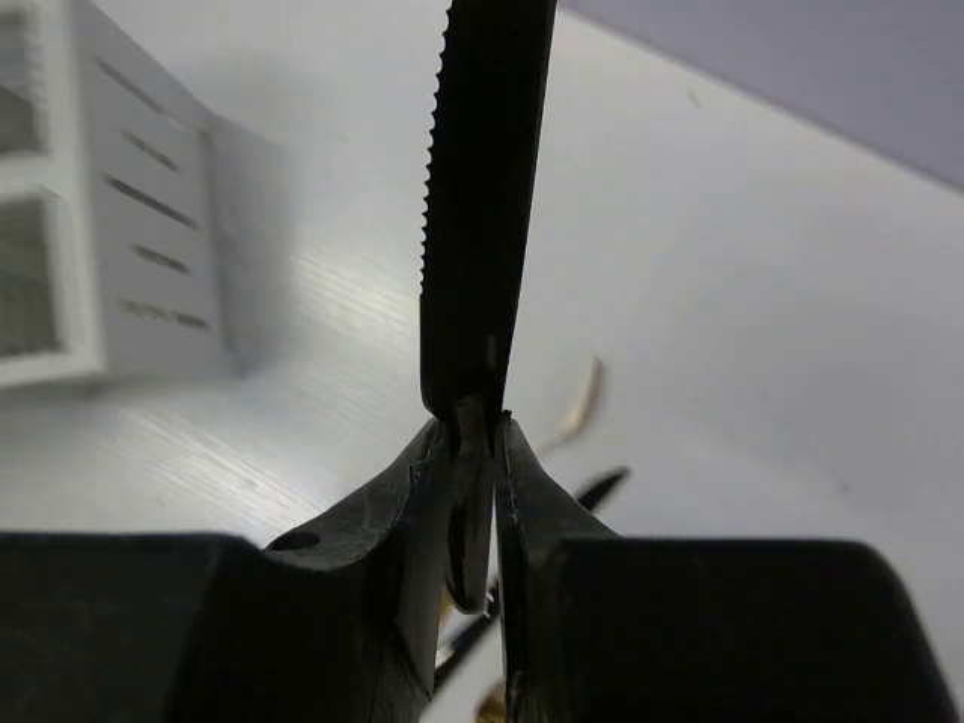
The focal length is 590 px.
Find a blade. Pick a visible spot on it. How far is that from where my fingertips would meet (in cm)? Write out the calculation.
Where the fingertips would meet: pixel (473, 431), depth ≈ 14.9 cm
Blade: pixel (490, 94), depth ≈ 8.9 cm
Ahead = object depth − fingertip depth = 8.9 − 14.9 = -6.0 cm
Right of the fingertips ≈ 0.5 cm
Down from the fingertips ≈ -5.8 cm
Distance = √(ahead² + right² + down²) = √((-6.0)² + 0.5² + (-5.8)²) = 8.4 cm
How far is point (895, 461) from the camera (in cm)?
36.2
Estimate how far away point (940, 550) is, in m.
0.36
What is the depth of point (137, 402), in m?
0.39
